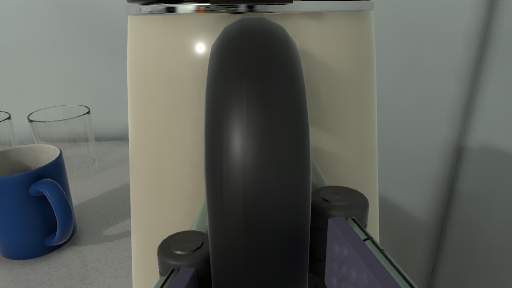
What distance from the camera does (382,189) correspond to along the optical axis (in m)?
0.755

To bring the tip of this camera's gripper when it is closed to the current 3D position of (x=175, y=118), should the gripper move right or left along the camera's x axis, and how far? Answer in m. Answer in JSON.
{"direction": "left", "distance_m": 0.033}

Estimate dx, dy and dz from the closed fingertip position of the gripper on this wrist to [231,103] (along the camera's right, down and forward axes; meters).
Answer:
(-0.006, -0.032, -0.056)

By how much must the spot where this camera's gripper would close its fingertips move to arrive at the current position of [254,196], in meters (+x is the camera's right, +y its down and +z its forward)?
(-0.001, -0.014, -0.059)

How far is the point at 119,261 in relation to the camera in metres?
0.358

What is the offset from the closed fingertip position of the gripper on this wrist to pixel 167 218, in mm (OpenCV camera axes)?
(-40, 8, 29)

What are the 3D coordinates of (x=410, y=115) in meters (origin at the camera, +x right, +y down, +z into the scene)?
(0.299, -0.055, 0.697)

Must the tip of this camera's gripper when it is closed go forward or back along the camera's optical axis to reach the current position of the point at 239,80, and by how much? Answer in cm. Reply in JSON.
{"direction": "back", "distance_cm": 5.5}

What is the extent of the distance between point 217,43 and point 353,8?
0.253ft

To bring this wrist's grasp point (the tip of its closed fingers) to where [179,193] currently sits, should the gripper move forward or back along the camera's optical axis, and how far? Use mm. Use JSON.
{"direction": "forward", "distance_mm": 22}

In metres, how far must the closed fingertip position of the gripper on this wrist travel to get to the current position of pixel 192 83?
0.054

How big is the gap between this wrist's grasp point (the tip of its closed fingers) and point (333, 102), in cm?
5.2

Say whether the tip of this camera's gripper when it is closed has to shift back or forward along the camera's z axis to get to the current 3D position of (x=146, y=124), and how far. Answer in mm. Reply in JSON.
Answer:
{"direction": "forward", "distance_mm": 26}

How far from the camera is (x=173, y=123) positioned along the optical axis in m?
0.144

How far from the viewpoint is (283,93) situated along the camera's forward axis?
0.073 meters

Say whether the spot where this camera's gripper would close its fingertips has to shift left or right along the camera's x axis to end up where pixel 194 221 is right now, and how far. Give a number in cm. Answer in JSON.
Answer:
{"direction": "left", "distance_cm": 2.0}

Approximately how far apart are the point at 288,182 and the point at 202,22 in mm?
83

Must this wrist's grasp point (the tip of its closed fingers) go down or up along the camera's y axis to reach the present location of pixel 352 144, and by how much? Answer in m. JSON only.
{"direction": "up", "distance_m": 0.024}

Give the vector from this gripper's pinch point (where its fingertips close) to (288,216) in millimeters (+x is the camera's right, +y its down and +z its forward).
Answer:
(5, -10, -56)

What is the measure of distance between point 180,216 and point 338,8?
0.105 m
